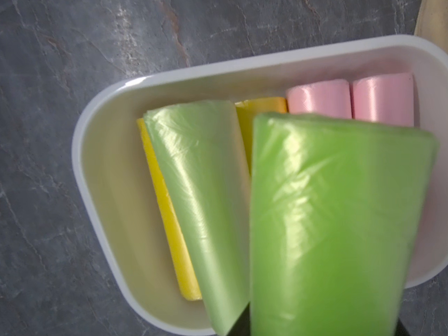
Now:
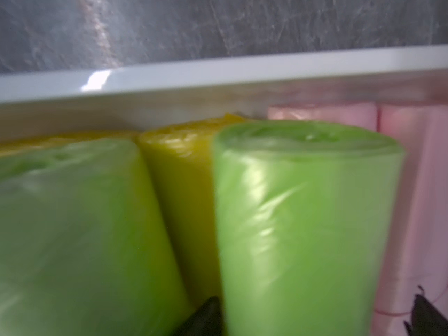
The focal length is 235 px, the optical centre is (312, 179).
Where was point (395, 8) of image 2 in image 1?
[356, 21]
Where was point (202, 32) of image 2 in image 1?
[235, 40]
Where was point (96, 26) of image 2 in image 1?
[173, 39]
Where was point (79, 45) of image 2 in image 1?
[162, 50]
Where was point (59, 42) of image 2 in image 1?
[150, 49]
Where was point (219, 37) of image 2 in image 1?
[246, 42]
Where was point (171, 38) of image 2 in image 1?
[217, 44]
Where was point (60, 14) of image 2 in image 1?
[153, 32]
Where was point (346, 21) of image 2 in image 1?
[325, 30]
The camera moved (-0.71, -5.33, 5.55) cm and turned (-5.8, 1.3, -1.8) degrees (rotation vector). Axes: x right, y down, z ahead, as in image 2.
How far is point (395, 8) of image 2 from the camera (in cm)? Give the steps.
Match in image 1: (356, 21)
Lens distortion: small, but non-square pixels can throw off triangulation
Depth by eye: about 11.6 cm
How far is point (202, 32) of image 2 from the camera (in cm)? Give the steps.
Match in image 1: (235, 40)
Lens distortion: small, but non-square pixels can throw off triangulation
Depth by eye: about 10.9 cm
